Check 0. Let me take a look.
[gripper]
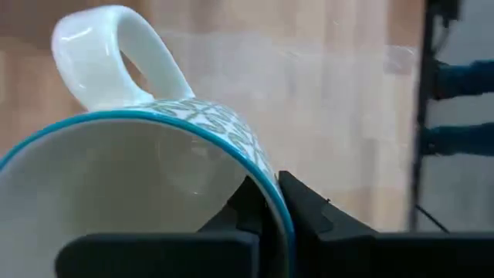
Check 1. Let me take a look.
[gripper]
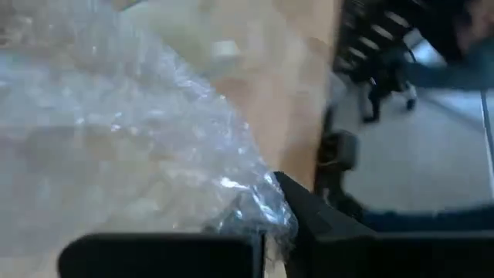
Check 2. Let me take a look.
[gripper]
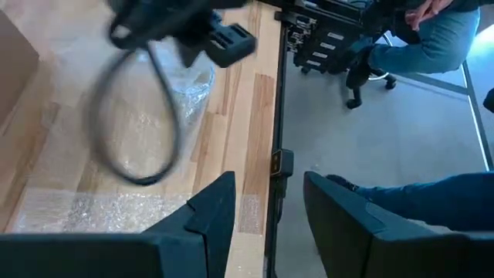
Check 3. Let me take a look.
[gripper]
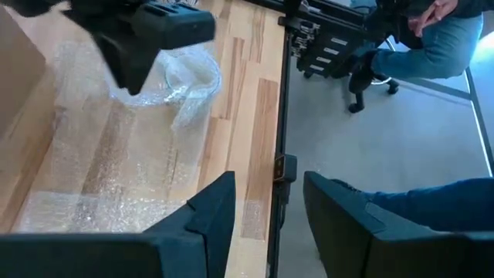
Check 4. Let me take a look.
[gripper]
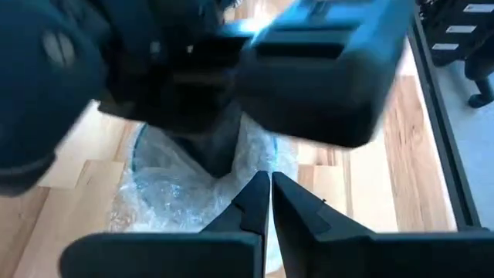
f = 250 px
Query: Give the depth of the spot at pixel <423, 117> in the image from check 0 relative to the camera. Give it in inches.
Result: About 13.8 inches.
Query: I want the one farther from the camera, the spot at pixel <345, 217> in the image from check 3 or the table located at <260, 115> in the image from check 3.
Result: The table located at <260, 115> in the image from check 3, I'd say.
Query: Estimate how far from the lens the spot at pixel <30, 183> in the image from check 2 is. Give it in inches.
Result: Looks like 14.8 inches.
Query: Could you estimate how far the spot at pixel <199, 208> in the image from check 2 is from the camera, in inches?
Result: Looks like 2.8 inches.
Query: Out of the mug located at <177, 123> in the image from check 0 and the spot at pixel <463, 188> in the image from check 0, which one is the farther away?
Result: The spot at pixel <463, 188> in the image from check 0, by depth.
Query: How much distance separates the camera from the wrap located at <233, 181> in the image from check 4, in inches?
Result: Estimated at 6.0 inches.
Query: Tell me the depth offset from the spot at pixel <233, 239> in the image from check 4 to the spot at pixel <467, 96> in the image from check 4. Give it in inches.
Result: by 43.9 inches
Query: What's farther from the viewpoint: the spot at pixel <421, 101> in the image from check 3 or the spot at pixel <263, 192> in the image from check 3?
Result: The spot at pixel <421, 101> in the image from check 3, I'd say.
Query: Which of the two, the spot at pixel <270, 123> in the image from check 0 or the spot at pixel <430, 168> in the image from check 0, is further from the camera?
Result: The more distant is the spot at pixel <430, 168> in the image from check 0.
